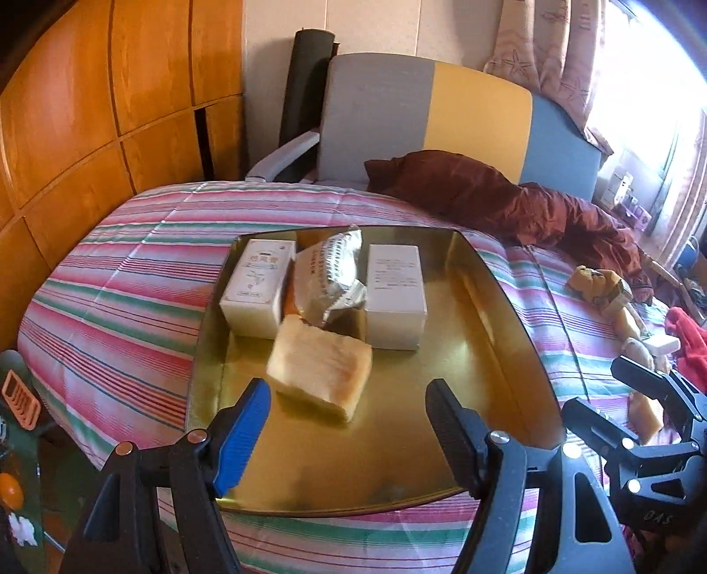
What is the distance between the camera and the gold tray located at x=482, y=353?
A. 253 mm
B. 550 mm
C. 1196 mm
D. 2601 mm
A
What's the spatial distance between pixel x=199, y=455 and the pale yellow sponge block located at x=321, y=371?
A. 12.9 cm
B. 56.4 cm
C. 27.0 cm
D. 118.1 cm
A
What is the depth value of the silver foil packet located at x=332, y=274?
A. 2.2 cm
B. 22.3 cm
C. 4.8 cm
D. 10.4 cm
B
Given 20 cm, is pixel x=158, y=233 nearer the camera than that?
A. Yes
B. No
B
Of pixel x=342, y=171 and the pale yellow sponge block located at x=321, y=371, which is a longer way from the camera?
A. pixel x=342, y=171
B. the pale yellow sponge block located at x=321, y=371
A
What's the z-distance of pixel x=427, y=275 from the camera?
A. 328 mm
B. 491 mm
A
